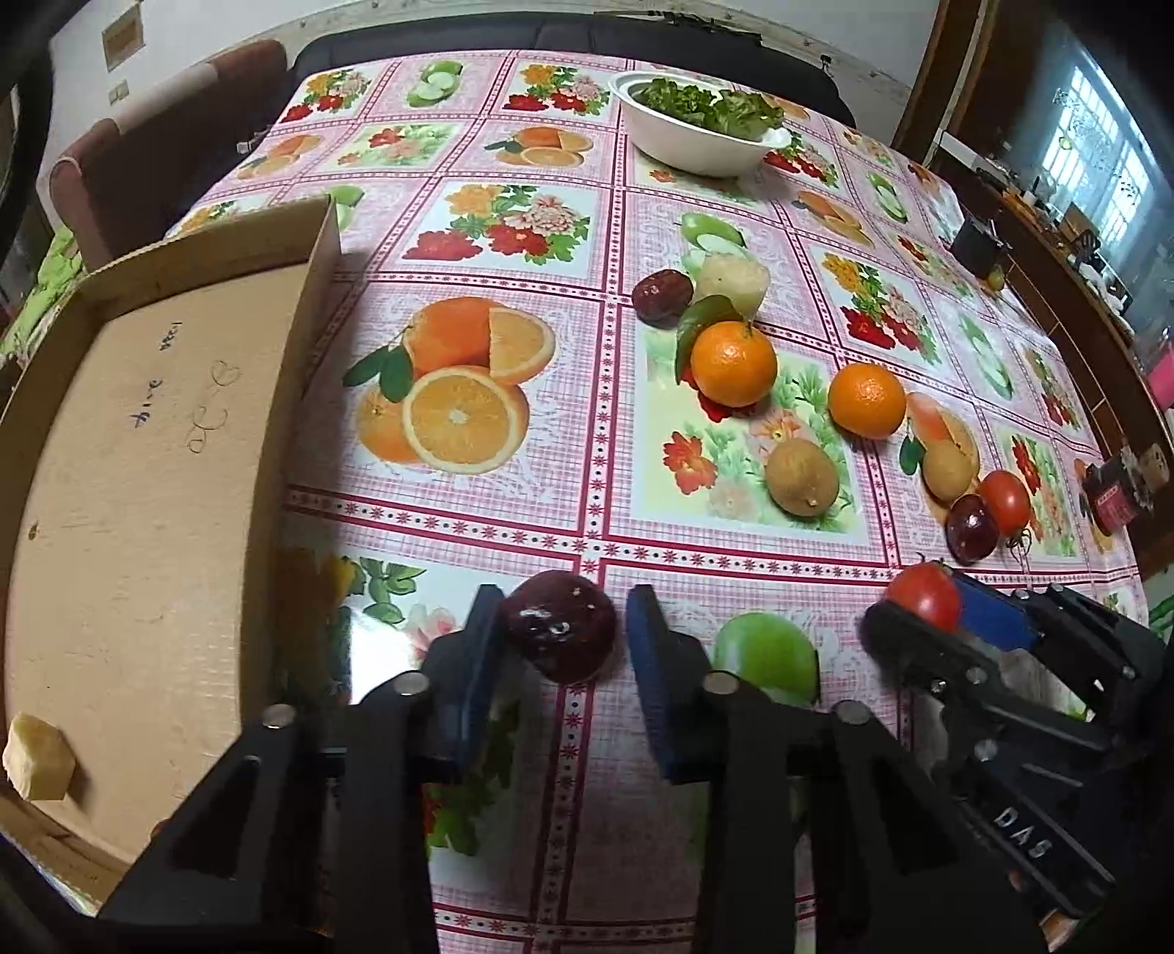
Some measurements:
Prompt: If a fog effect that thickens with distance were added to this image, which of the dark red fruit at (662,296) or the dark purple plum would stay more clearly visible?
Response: the dark purple plum

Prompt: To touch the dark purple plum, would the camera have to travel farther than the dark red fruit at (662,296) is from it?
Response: no

